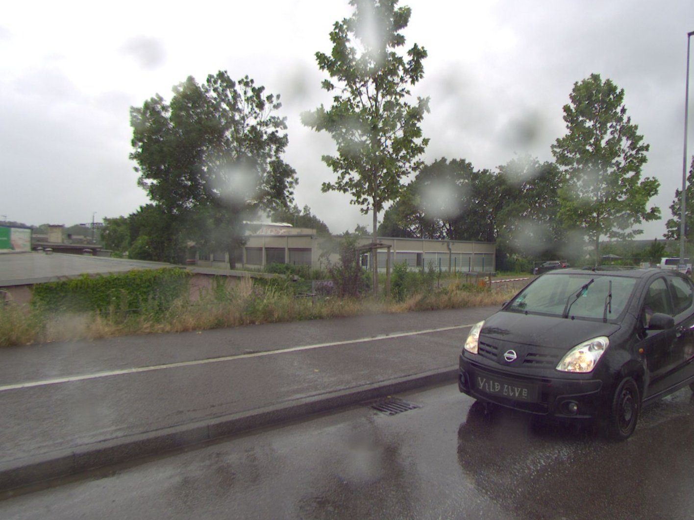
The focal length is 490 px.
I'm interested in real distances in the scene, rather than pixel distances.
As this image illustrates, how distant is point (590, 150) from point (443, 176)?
6001 cm

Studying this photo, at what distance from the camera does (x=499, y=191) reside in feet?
225

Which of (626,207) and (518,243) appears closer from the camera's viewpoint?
(626,207)

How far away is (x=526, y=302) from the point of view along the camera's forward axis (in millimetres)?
5592

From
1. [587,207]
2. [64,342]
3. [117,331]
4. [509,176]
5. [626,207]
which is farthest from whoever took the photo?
[509,176]

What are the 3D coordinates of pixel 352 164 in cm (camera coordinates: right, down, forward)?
(14, -242, 1277)

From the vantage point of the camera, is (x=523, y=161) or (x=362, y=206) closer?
(x=362, y=206)

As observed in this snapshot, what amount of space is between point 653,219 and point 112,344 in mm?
20329

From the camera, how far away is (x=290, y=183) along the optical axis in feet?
122

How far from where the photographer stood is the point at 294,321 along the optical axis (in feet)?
30.6

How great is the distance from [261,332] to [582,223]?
17.7m

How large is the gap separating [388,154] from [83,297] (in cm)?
1208

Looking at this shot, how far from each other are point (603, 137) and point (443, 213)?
52.8 meters

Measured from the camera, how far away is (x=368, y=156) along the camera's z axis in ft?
36.7

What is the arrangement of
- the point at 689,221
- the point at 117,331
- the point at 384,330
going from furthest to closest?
1. the point at 689,221
2. the point at 384,330
3. the point at 117,331

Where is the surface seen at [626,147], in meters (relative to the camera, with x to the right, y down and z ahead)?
(11.61, -4.49, 19.81)

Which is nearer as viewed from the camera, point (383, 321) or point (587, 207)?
point (383, 321)

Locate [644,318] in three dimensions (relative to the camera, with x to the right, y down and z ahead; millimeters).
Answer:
(2741, 516, 4403)

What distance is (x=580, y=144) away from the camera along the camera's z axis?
19298mm

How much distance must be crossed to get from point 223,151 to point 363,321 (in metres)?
26.5

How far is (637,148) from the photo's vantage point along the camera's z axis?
1922 centimetres

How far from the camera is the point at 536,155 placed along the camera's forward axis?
6469 cm

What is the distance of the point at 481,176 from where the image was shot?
70.1 metres
